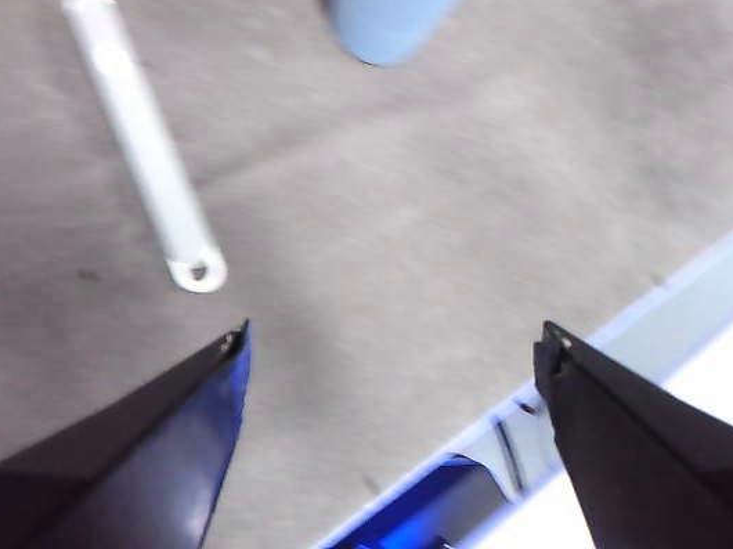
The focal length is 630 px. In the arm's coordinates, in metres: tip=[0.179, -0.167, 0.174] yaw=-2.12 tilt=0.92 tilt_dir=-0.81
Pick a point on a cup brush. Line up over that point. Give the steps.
Cup brush: at (137, 140)
Going straight down, the gripper lands at: (272, 465)
Gap right in the picture ≈ -0.079 m
Gap up in the picture ≈ 0.137 m
Picture right, in the arm's axes = (cos(yaw), sin(yaw)) = (cos(-2.12), sin(-2.12)) = (-0.522, -0.853)
Picture up, in the arm's axes = (-sin(yaw), cos(yaw)) = (0.853, -0.522)
Move = gap right × picture right + gap up × picture up = -0.079 × (-0.522, -0.853) + 0.137 × (0.853, -0.522) = (0.158, -0.004) m
Target = tip + move = (0.179, -0.167) + (0.158, -0.004) = (0.337, -0.171) m
Distance to move = √(0.158² + (-0.004)²) = 0.158 m
Lined up before moving (within 0.02 m)? 0.158 ≥ 0.02, so no
